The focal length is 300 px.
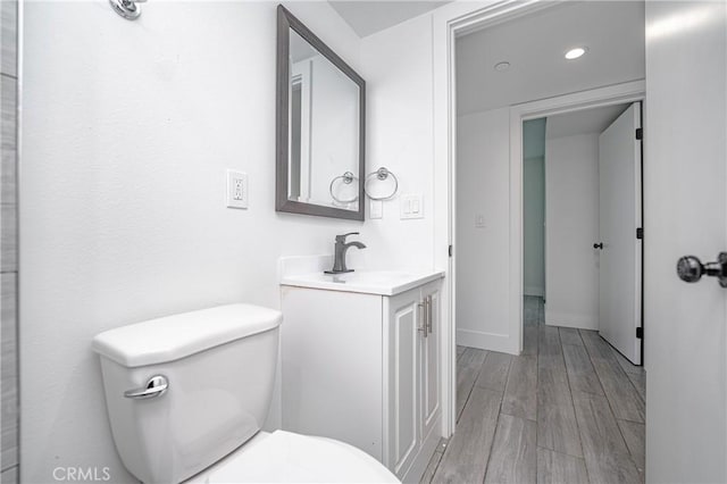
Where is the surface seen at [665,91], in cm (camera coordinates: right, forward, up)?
(87, 85, 43)

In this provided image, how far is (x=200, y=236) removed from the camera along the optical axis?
948mm

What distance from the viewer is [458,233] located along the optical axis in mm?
2852

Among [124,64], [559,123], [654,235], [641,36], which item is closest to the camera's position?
[124,64]

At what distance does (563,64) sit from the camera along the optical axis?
2.04m

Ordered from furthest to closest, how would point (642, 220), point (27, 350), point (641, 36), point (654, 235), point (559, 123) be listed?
point (559, 123), point (642, 220), point (641, 36), point (654, 235), point (27, 350)

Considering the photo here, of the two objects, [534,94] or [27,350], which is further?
[534,94]

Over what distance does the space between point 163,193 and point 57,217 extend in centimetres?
23

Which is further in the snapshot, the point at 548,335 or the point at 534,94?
the point at 548,335

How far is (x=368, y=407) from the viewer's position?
1004 millimetres

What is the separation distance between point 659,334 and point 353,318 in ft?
3.07

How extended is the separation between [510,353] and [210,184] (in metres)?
2.58

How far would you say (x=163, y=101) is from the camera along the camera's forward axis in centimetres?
85

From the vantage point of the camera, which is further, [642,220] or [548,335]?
[548,335]

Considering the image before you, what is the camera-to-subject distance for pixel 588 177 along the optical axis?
10.4 feet

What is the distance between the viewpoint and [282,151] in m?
1.22

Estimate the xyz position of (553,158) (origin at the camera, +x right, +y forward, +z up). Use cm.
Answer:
(212, 332, 93)

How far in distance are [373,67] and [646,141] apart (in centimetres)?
134

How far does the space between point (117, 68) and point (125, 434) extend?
0.88 metres

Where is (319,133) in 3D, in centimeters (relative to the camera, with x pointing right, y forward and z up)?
(-21, 144, 53)

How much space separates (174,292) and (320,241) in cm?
70

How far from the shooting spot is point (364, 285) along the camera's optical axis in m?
1.00

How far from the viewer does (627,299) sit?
2385mm
